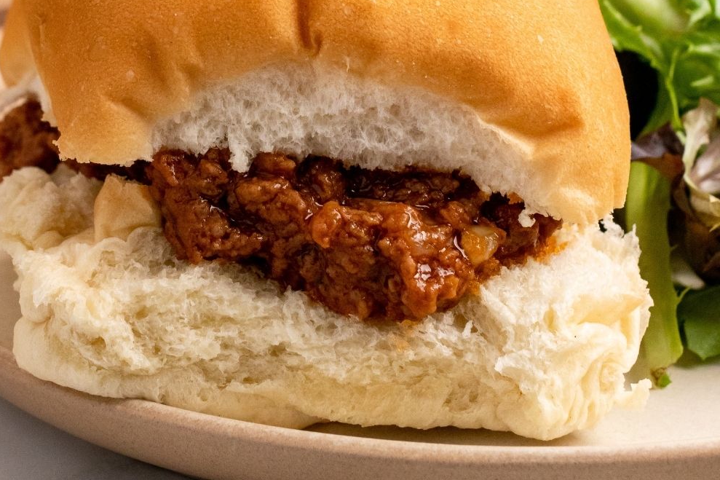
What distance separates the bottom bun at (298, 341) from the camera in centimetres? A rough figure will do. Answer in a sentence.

It's 32 centimetres away.

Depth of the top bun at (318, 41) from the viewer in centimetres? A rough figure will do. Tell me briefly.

Somewhere near 31 centimetres.

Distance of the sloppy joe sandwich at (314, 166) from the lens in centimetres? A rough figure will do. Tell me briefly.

32 centimetres, roughly.

